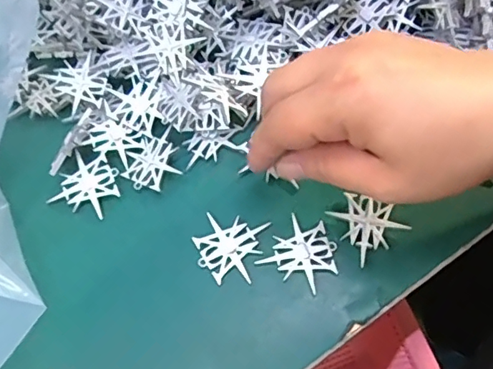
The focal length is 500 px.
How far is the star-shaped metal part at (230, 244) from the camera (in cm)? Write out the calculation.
Edges: (197, 264), (270, 222)
Real span ≈ 4.4 cm
Apparent span = √((270 - 197)² + (264 - 222)²) = 84 px
Depth = focal length × real span / apparent span = 500 × 4.4 / 84 = 26.2 cm
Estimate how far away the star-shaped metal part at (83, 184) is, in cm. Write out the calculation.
Edges: (101, 155), (73, 212)
Real span ≈ 3.6 cm
Apparent span = √((101 - 73)² + (212 - 155)²) = 64 px
Depth = focal length × real span / apparent span = 500 × 3.6 / 64 = 28.1 cm
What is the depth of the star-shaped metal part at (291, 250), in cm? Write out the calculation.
Edges: (324, 224), (283, 281)
Real span ≈ 3.6 cm
Apparent span = √((324 - 283)² + (281 - 224)²) = 70 px
Depth = focal length × real span / apparent span = 500 × 3.6 / 70 = 25.7 cm
